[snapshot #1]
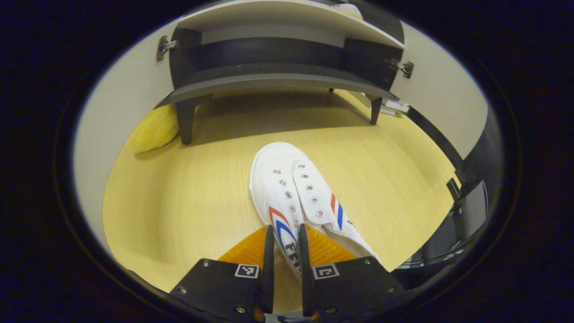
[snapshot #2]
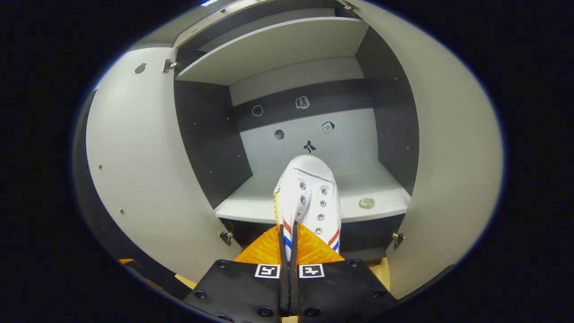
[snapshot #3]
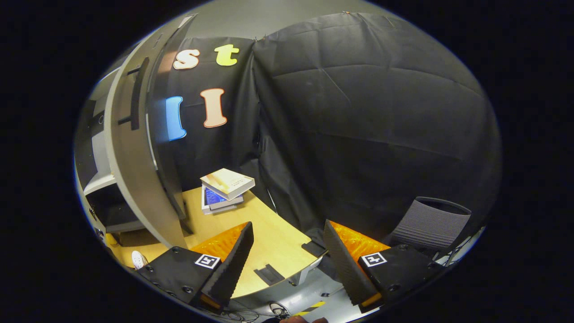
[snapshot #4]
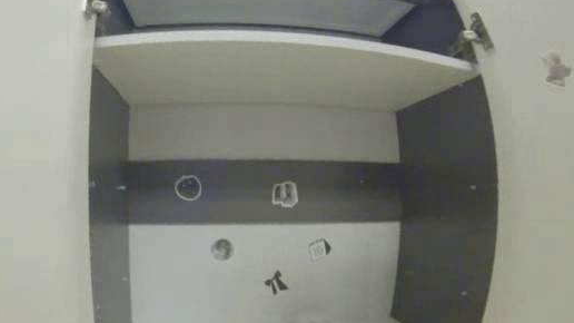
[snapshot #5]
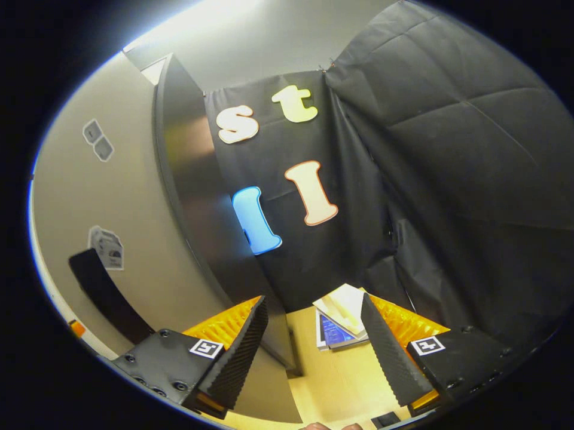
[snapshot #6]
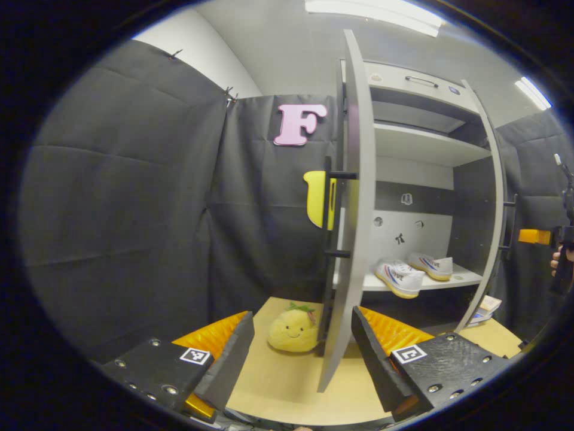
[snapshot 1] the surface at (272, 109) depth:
33.5 cm.
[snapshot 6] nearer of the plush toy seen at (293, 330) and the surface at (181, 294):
The plush toy seen at (293, 330).
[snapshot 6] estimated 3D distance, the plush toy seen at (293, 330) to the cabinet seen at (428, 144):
82.7 cm.
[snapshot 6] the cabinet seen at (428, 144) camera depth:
42.7 cm.
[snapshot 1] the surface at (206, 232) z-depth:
15.1 cm.
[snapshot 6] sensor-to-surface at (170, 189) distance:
73.9 cm.
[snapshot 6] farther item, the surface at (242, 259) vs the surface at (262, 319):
The surface at (242, 259).
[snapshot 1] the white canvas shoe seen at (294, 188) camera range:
15.4 cm.
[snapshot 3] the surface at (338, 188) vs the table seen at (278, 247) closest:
The table seen at (278, 247).
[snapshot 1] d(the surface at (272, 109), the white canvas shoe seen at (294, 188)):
26.3 cm.
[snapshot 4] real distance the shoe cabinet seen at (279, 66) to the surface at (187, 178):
26.7 cm.
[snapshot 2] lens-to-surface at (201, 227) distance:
28.4 cm.
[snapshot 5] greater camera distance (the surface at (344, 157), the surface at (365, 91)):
The surface at (344, 157).
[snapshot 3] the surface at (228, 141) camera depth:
95.4 cm.
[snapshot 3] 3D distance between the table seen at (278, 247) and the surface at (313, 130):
60.2 cm.
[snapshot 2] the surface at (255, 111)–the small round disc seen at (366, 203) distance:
46.2 cm.
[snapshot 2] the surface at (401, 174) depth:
25.6 cm.
